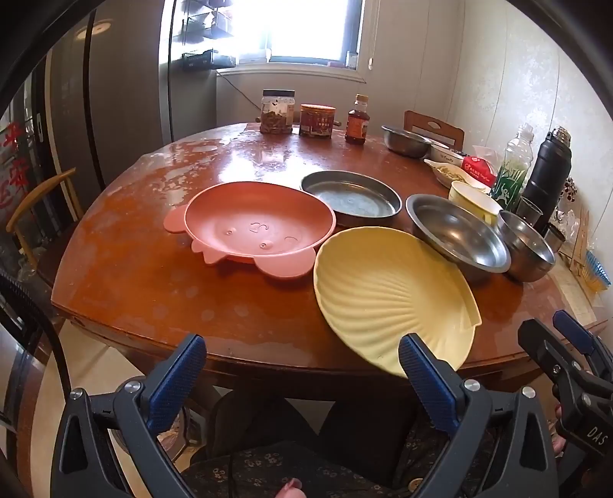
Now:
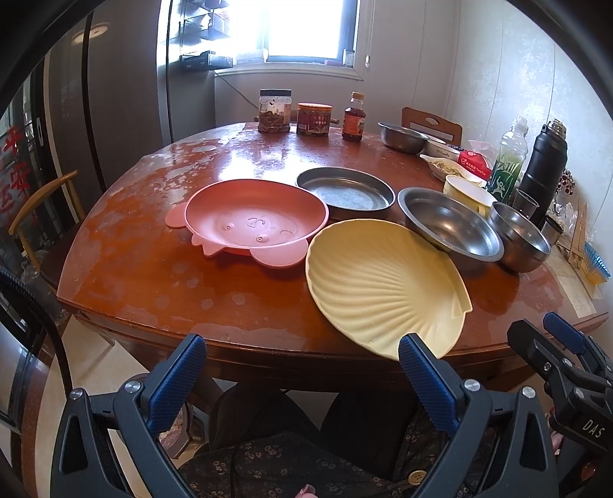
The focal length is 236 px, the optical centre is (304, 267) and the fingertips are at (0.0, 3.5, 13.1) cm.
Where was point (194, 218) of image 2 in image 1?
[195, 222]
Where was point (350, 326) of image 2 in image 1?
[358, 341]
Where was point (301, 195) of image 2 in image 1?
[307, 200]
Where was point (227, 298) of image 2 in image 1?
[229, 310]
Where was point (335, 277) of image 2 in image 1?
[343, 288]
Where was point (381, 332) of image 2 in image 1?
[389, 347]
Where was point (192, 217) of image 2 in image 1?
[192, 221]
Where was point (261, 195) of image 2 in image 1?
[264, 199]
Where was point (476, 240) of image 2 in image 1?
[483, 249]
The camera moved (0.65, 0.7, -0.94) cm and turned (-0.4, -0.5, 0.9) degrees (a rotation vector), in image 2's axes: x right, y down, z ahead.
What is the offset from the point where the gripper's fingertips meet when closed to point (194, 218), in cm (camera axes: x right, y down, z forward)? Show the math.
Same point in image 1: (195, 222)
Lens distortion: small
Without the rotation = (195, 222) rotated by (0.4, 0.5, -0.9) degrees = (197, 222)
Shift in y = 222 - 218 = 4 px, too small to triangulate
Depth ≈ 22.5 cm
Right of the camera ≈ -11.5 cm
Down from the camera ≈ -5.2 cm
Offset = (right, down, depth) - fingertips = (-11.5, -5.2, 22.5) - (0.0, 3.5, 13.1) = (-11.5, -8.7, 9.4) cm
Would the fingertips close on that exact spot? no
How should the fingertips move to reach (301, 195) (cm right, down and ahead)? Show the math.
Same point in image 1: (307, 200)
Lens distortion: small
Without the rotation = (307, 200) rotated by (0.4, 0.5, -0.9) degrees = (308, 198)
Shift in x = 308 - 301 = 7 px, too small to triangulate
Depth ≈ 26.6 cm
Right of the camera ≈ -0.3 cm
Down from the camera ≈ -8.4 cm
Offset = (right, down, depth) - fingertips = (-0.3, -8.4, 26.6) - (0.0, 3.5, 13.1) = (-0.3, -11.9, 13.5) cm
Would the fingertips close on that exact spot? no
